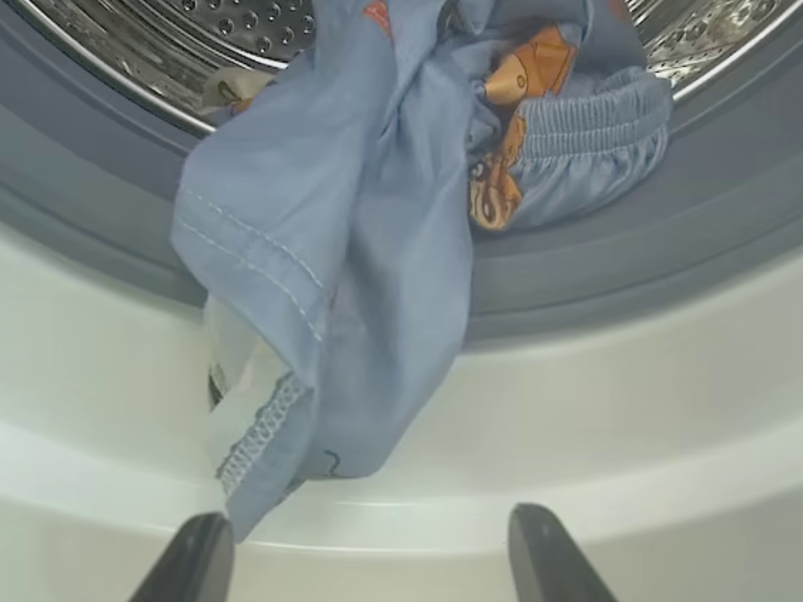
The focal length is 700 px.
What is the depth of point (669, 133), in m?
0.210
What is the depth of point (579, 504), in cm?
24.5
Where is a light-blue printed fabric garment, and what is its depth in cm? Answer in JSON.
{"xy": [324, 228], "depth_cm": 14.6}
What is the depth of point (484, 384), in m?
0.218
